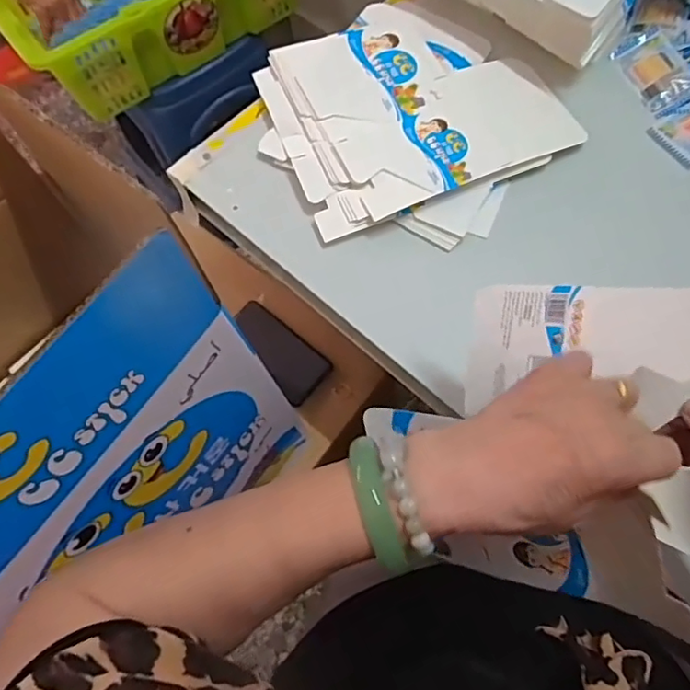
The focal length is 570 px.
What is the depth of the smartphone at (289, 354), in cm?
78.9
